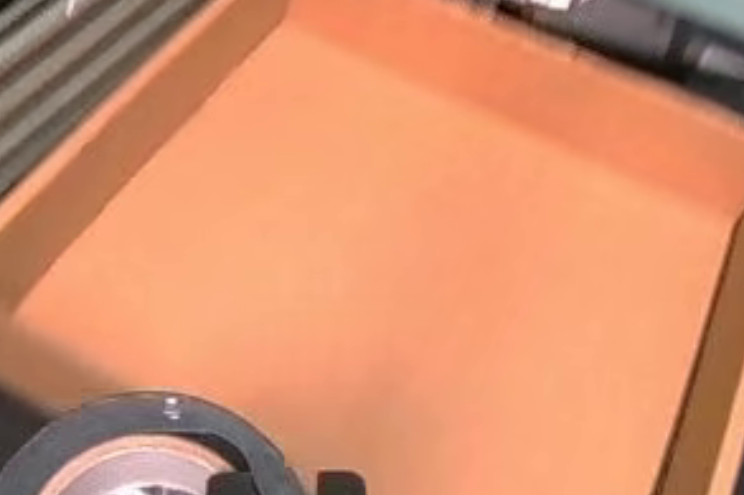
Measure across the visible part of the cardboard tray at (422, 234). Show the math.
Actual size ≈ 20.2 cm
Edge pixels: (126, 107), (739, 461)
Apparent size = sqrt((739 - 126)^2 + (461 - 107)^2) = 708 px
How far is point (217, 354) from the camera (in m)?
0.300
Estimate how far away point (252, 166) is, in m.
0.353
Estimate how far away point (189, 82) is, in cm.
35.1
